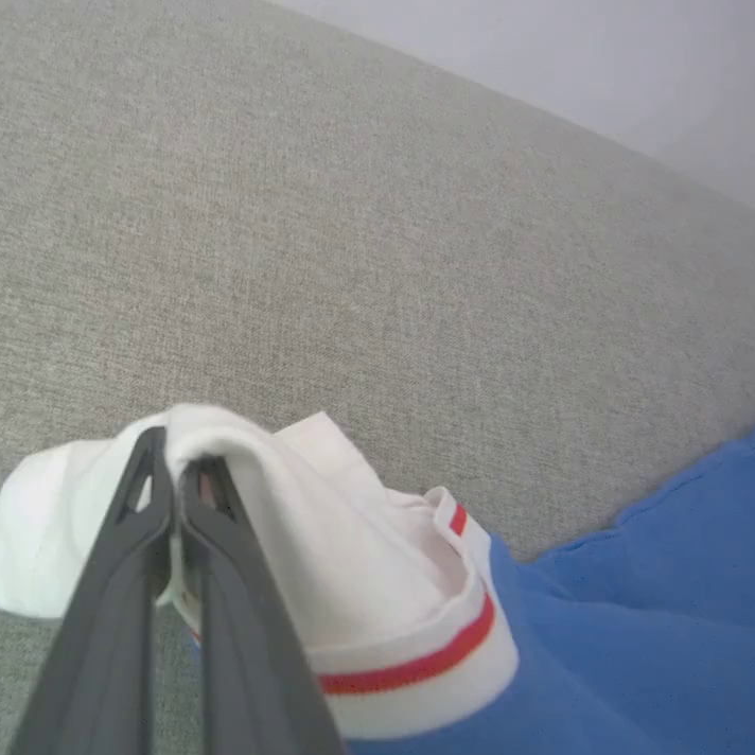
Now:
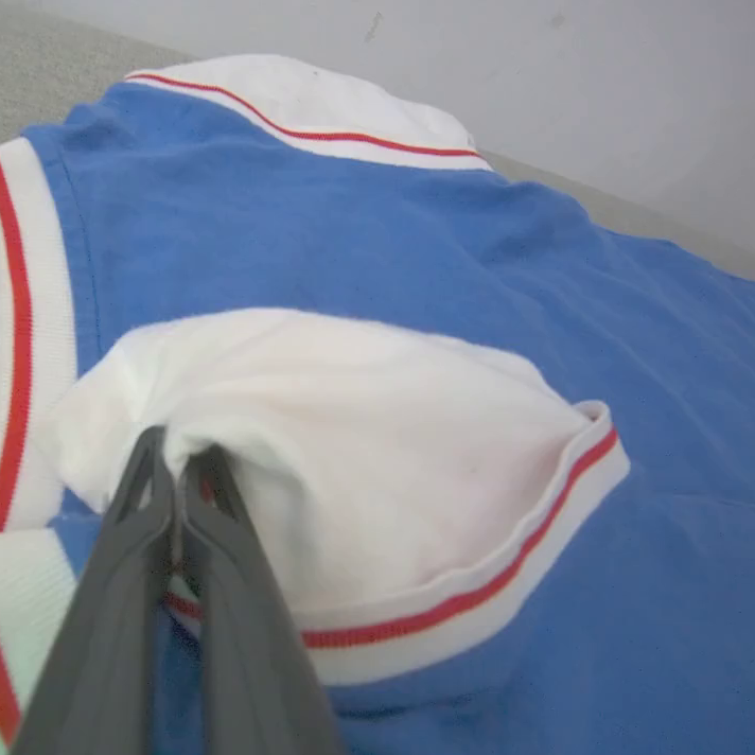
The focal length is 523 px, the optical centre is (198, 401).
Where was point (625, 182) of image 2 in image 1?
[628, 122]
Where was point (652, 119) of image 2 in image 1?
[652, 58]
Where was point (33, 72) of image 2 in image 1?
out of view
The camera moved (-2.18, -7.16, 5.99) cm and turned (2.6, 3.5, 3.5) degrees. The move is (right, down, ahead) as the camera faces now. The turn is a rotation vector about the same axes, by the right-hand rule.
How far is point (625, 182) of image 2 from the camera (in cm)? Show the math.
Match in image 1: (628, 122)
Lens distortion: too large to triangulate
Estimated depth ≈ 46.2 cm
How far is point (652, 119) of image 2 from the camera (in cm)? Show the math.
Match in image 1: (652, 58)
Lens distortion: too large to triangulate
Estimated depth ≈ 41.2 cm
